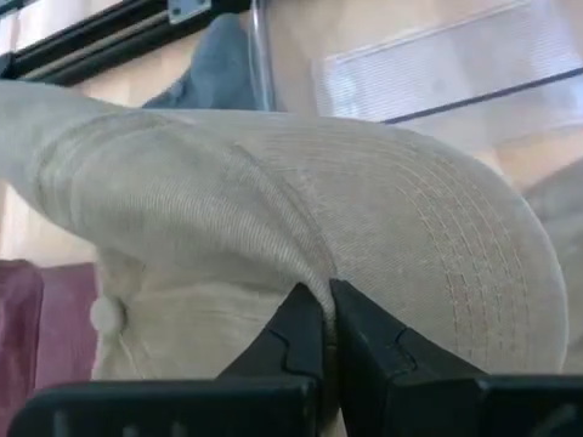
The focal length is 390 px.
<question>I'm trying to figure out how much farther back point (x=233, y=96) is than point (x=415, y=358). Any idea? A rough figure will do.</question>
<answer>Around 260 mm</answer>
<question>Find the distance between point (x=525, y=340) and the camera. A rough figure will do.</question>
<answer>Around 117 mm</answer>
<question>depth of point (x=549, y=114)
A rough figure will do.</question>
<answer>Around 287 mm</answer>
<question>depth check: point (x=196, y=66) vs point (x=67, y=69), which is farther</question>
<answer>Point (x=67, y=69)</answer>
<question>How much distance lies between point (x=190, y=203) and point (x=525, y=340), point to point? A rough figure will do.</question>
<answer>Around 106 mm</answer>
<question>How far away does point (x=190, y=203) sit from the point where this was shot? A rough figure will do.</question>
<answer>Around 110 mm</answer>
